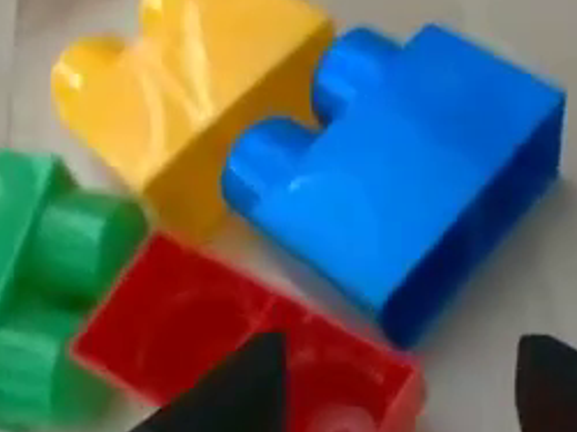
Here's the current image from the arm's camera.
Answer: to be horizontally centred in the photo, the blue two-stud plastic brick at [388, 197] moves left.
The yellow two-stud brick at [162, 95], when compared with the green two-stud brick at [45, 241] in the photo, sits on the right.
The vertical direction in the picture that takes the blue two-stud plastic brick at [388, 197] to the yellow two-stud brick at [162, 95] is up.
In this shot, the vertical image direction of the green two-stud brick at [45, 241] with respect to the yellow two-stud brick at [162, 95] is down.
